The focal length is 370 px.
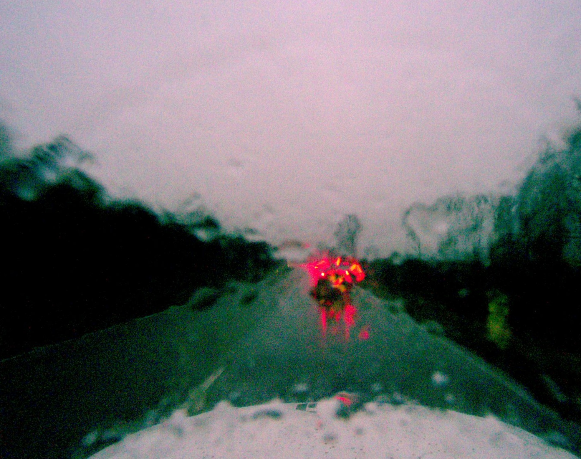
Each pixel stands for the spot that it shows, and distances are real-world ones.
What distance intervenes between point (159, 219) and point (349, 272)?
47.1 feet

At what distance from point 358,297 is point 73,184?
15.0 m

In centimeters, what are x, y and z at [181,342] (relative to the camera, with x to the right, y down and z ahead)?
(-215, 225, 742)

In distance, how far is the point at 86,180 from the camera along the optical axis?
20.3 m

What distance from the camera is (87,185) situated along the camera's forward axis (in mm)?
18519

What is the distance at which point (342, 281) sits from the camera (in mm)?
16603

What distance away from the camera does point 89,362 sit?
20.3 feet

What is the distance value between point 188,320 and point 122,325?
5.49 ft

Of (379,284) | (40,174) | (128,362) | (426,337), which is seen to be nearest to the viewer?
(128,362)

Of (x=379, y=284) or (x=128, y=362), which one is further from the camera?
(x=379, y=284)

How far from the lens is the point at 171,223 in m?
31.9

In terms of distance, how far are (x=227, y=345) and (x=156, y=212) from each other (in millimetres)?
20298

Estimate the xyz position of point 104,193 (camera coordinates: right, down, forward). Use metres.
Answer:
(-8.66, -1.56, 18.53)

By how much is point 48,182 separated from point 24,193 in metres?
2.52

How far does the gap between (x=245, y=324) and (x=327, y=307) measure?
7.43 m

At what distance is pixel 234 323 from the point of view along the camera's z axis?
9.59 metres

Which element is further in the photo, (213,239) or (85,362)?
(213,239)

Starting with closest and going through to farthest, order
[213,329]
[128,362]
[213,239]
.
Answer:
[128,362] → [213,329] → [213,239]

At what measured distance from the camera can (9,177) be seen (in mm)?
14681

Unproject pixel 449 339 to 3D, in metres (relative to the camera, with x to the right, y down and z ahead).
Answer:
(3.31, 2.26, 7.29)

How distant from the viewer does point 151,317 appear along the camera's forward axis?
11728mm

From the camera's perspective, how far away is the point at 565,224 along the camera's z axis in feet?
172
